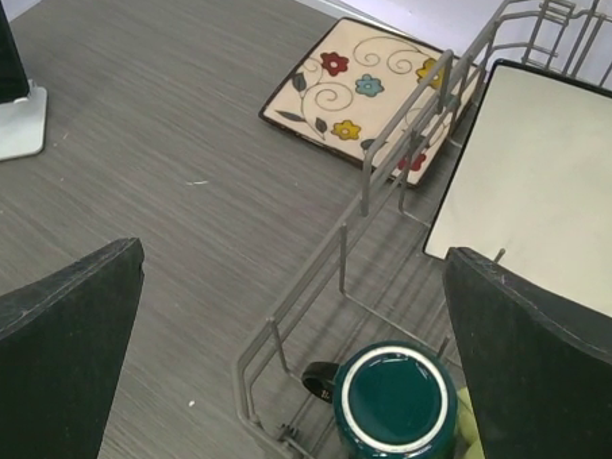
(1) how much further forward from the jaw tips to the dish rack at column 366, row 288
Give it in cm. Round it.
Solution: Around 18cm forward.
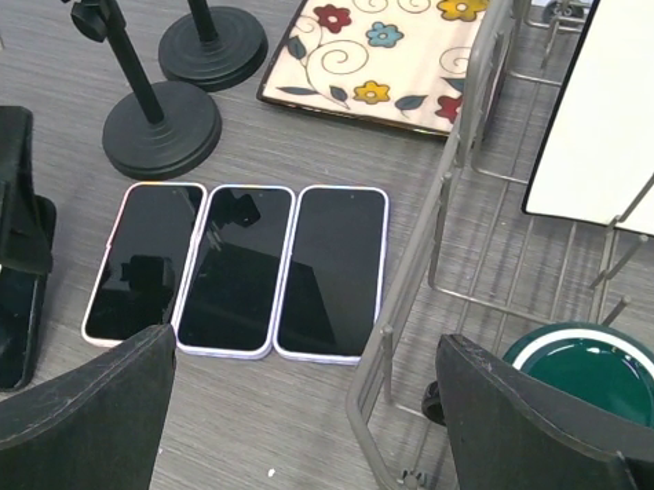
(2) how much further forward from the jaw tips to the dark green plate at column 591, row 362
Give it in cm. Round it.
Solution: Around 5cm forward.
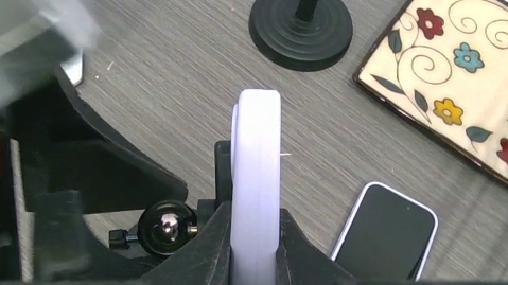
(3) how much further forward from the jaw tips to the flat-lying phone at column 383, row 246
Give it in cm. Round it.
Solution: Around 10cm forward.
